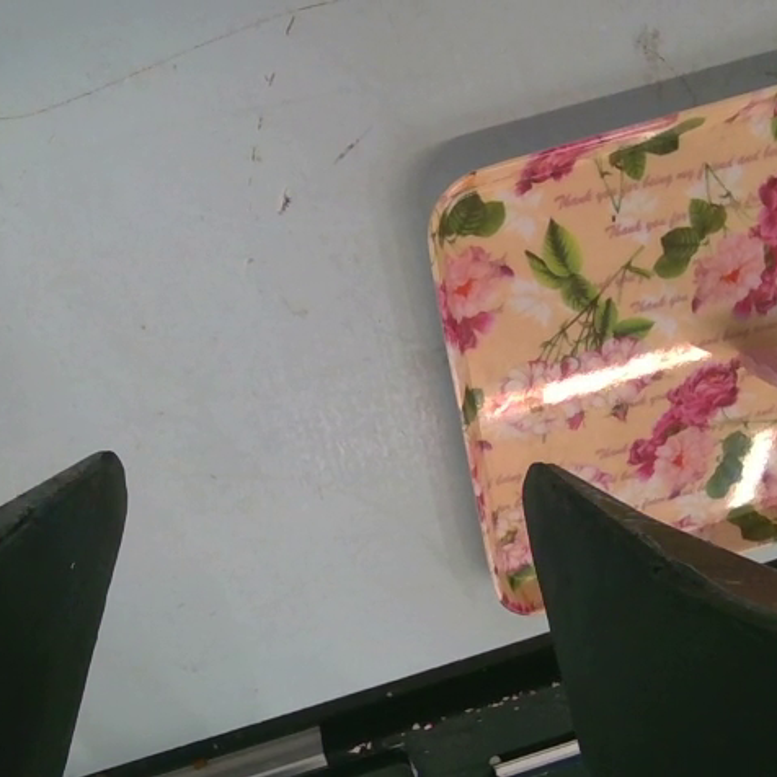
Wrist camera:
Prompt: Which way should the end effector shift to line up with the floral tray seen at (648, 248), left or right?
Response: I'm going with right.

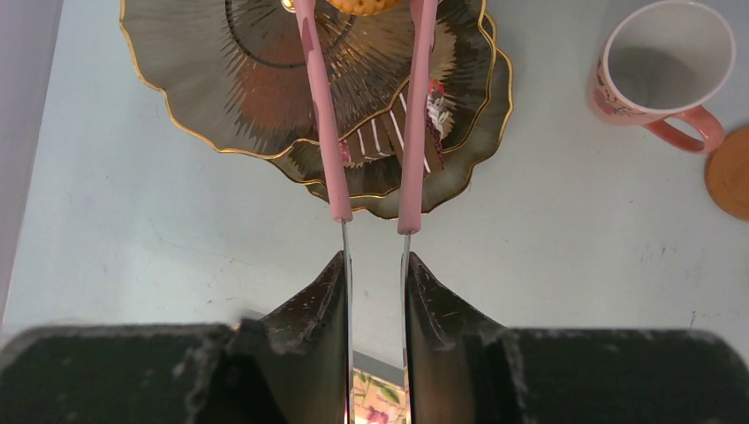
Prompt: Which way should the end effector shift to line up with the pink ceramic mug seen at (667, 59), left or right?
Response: I'm going with right.

